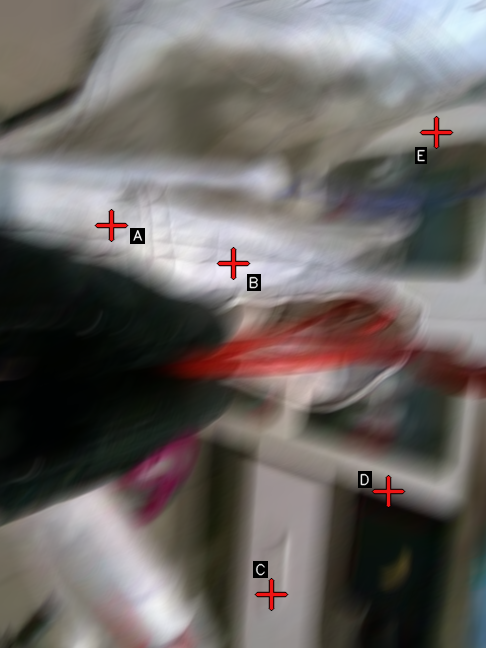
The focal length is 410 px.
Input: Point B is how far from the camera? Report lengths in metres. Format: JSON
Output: {"answer_m": 0.133}
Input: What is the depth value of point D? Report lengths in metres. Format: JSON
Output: {"answer_m": 0.890}
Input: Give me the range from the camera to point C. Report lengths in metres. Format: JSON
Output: {"answer_m": 0.922}
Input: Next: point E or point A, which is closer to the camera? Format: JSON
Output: {"answer": "point A"}
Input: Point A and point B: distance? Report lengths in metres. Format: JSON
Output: {"answer_m": 0.040}
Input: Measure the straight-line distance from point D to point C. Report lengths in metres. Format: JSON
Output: {"answer_m": 0.356}
